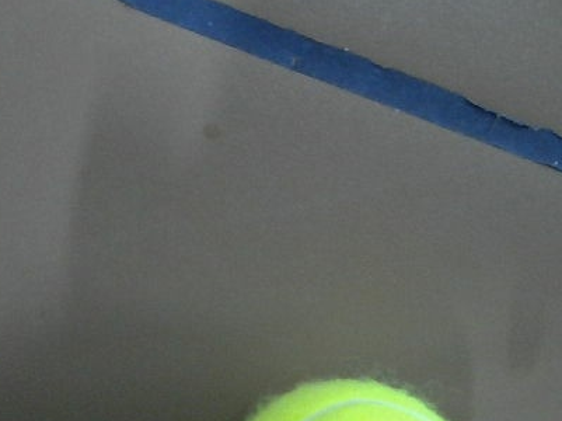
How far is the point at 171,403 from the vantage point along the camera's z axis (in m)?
0.190

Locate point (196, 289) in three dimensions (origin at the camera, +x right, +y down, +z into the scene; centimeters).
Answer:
(-2.4, 2.2, 18.5)

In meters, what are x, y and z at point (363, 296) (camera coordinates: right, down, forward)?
(0.023, 0.024, 0.184)

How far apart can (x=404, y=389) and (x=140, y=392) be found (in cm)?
7.5

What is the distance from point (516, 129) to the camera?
174 millimetres

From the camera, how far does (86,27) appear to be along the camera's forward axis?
17.4 centimetres

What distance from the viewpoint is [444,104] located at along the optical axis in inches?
6.85

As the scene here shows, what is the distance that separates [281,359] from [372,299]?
0.102 feet

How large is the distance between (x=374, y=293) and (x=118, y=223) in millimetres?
74

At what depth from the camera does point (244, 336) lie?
0.187 m

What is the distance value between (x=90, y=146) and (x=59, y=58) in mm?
25

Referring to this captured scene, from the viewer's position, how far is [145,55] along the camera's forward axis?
17.5 centimetres

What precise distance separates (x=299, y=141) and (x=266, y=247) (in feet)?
0.102

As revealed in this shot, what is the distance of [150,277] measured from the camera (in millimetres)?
185

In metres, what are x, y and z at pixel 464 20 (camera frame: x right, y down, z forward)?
(0.050, -0.051, 0.171)

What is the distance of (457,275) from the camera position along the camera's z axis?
18.2cm

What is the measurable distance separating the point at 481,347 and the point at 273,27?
0.349 ft

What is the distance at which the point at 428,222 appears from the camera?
0.180 metres
